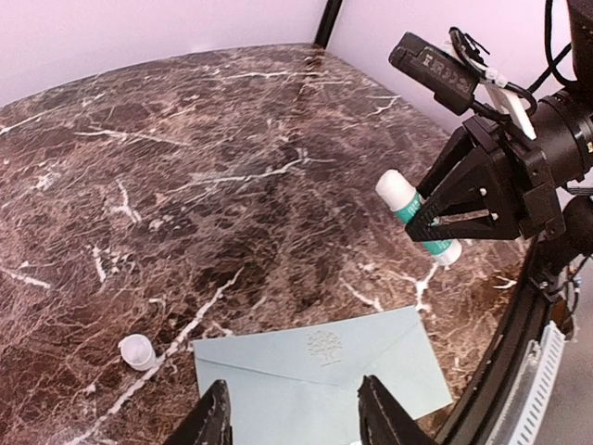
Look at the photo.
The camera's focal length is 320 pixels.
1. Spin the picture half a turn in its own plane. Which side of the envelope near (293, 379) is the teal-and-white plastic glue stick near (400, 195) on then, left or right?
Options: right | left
left
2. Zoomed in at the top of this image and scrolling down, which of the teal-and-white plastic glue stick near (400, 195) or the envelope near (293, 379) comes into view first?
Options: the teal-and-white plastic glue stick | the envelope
the teal-and-white plastic glue stick
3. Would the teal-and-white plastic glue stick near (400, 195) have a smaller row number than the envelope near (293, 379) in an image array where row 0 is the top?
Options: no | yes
yes
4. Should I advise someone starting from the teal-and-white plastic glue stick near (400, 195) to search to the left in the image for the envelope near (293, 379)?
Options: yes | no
yes
